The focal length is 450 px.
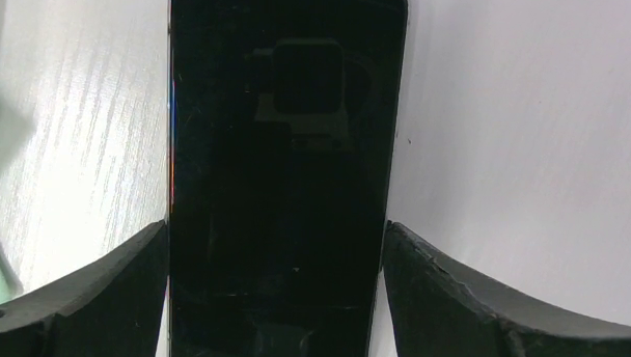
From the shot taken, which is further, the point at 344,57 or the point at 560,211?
the point at 560,211

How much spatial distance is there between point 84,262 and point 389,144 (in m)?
0.11

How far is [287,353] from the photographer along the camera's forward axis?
15.6 centimetres

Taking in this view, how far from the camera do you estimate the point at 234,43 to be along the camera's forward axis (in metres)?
0.13

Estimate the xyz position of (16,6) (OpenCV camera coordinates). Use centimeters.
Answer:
(-9.3, -5.3, 13.1)

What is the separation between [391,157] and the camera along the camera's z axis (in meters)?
0.14

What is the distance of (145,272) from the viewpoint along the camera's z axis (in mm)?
114

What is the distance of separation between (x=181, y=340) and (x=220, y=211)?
0.161 ft

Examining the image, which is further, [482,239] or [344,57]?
[482,239]

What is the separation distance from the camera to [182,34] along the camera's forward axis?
0.13m

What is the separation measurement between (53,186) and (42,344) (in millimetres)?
95

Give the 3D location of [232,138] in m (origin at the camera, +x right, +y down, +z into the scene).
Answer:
(-0.026, -0.012, 0.139)

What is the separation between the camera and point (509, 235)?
0.532 feet

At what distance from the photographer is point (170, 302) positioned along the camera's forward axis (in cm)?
14.9

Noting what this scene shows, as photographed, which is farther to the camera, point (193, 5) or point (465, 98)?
point (465, 98)

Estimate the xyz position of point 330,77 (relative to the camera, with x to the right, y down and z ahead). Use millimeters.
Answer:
(4, -31, 137)

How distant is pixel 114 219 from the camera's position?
0.15m

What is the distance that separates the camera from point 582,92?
15.4 cm

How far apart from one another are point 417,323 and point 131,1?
0.407 ft

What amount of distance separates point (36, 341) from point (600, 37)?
0.17 meters

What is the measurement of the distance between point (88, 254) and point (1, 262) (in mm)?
31
